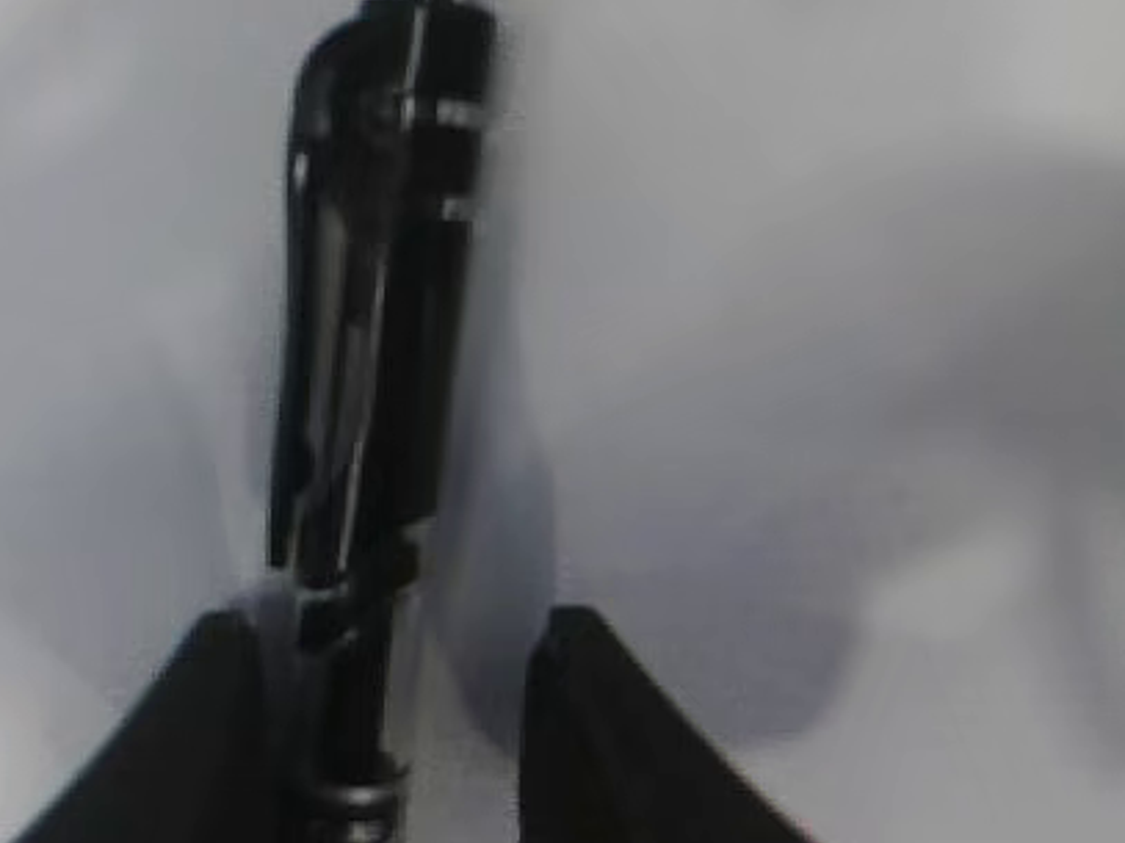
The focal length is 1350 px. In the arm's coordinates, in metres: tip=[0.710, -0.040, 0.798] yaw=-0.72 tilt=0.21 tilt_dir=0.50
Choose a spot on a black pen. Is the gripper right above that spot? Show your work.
Black pen: at (380, 421)
Where the gripper would land: (384, 651)
Gap right in the picture ~ -0.001 m
Gap up in the picture ~ 0.023 m
Picture right, in the arm's axes = (cos(yaw), sin(yaw)) = (cos(-0.72), sin(-0.72)) = (0.752, -0.659)
Picture up, in the arm's axes = (-sin(yaw), cos(yaw)) = (0.659, 0.752)
Move = gap right * picture right + gap up * picture up = -0.001 * (0.752, -0.659) + 0.023 * (0.659, 0.752) = (0.014, 0.018) m
Target = tip + move = (0.710, -0.040) + (0.014, 0.018) = (0.724, -0.022) m
Distance to move = sqrt(0.014**2 + 0.018**2) = 0.023 m
Lined up (within 0.02 m)? 0.023 >= 0.02, so no
